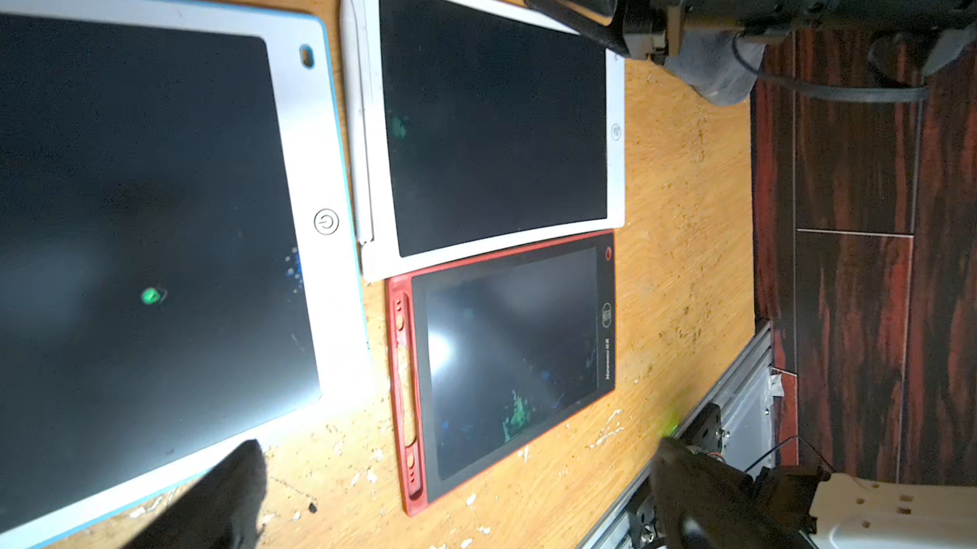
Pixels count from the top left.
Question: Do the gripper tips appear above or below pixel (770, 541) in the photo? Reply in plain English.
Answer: In the photo, the gripper tips are above pixel (770, 541).

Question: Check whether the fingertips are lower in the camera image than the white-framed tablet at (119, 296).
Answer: Yes.

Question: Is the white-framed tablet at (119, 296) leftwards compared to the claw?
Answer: yes

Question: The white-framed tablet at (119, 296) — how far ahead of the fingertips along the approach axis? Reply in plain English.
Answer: The along-axis distance from the fingertips to the white-framed tablet at (119, 296) works out to 2.6 inches.

